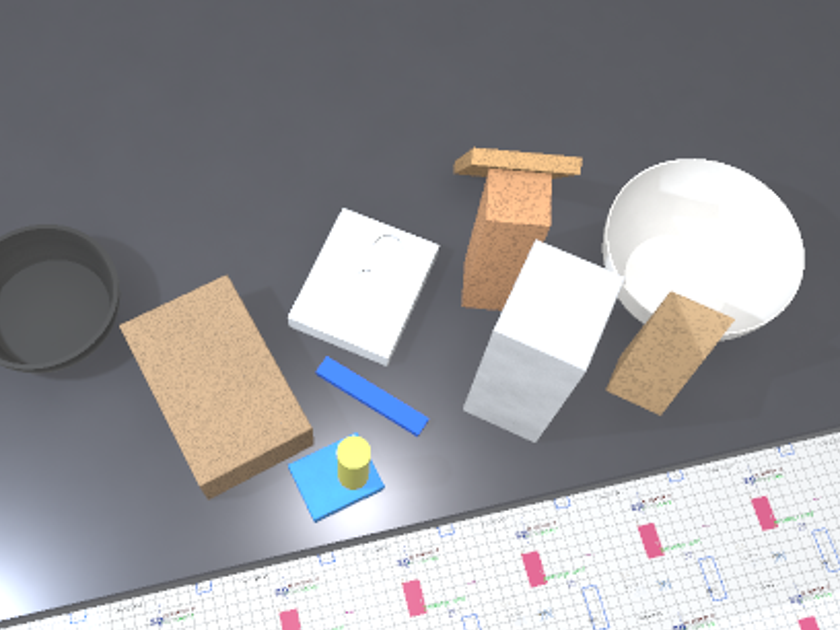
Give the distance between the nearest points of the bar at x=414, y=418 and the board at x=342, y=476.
About 26 mm
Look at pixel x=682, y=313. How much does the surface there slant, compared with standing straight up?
About 15°
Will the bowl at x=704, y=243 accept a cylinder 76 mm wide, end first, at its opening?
Yes
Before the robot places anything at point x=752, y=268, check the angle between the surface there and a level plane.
About 53°
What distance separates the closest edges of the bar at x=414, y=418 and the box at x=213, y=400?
About 29 mm
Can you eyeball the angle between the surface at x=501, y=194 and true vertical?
About 90°
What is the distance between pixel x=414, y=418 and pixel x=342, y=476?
About 89 mm
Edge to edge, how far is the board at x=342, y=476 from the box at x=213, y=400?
About 8 mm
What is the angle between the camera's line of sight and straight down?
About 25°
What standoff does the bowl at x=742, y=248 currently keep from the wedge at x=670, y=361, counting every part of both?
About 5 mm
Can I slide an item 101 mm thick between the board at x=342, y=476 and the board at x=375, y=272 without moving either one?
No
